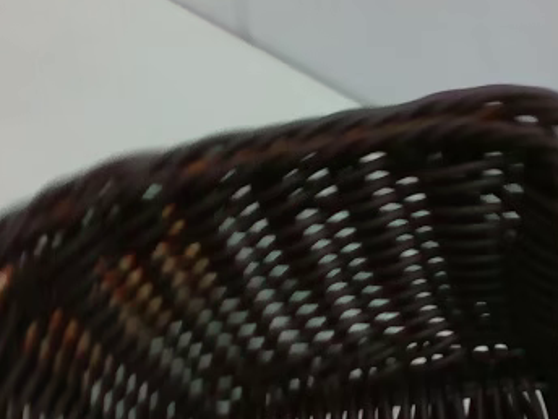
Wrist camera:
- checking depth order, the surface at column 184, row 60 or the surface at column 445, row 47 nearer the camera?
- Of the surface at column 445, row 47 and the surface at column 184, row 60, the one nearer the lens is the surface at column 445, row 47.
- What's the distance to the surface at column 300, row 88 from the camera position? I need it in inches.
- The surface at column 300, row 88 lies at roughly 27 inches from the camera.
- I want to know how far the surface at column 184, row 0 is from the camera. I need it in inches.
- The depth of the surface at column 184, row 0 is 30 inches.
